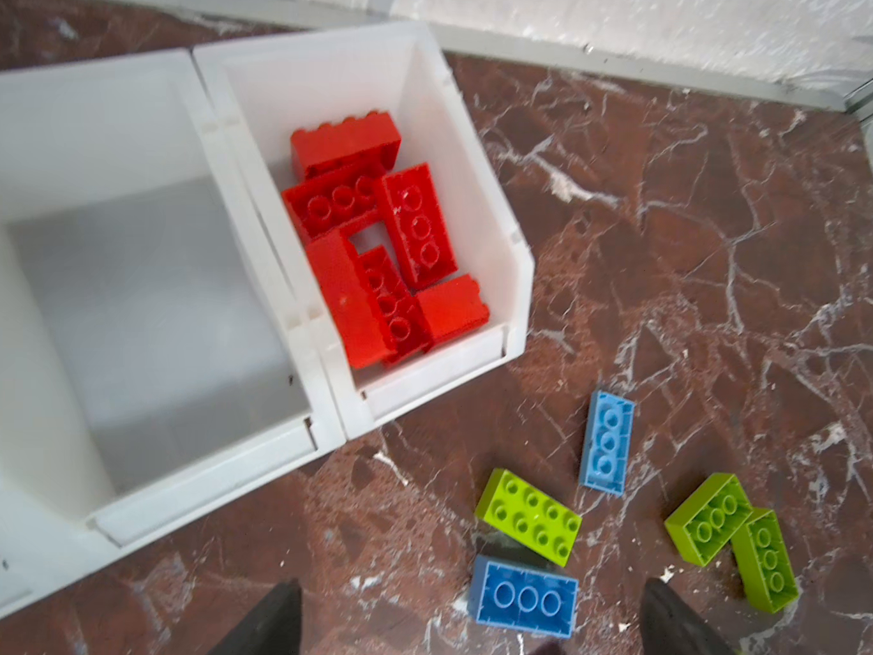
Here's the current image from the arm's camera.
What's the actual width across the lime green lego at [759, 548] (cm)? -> About 4.2 cm.
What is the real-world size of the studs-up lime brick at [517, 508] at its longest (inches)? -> About 2.7 in.
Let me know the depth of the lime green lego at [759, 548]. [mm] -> About 334 mm.
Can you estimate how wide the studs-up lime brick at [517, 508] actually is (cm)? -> About 3.3 cm.
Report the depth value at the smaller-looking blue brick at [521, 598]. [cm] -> About 26.5 cm.
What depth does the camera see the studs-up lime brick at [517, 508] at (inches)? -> About 10.7 in.
